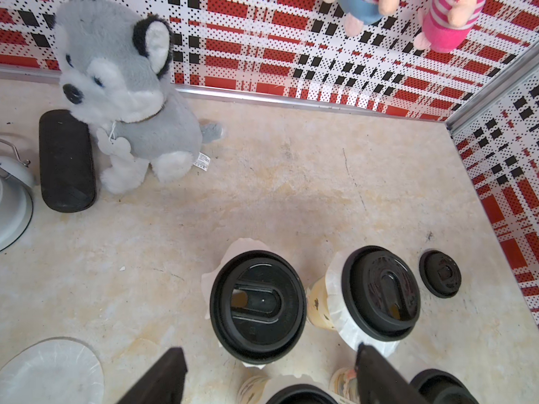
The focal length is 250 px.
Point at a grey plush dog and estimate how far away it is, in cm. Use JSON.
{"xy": [112, 51], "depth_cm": 24.1}
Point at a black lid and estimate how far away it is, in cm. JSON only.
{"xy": [257, 298], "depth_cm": 21.3}
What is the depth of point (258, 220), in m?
0.444
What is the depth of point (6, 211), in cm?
31.3
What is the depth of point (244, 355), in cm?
20.2
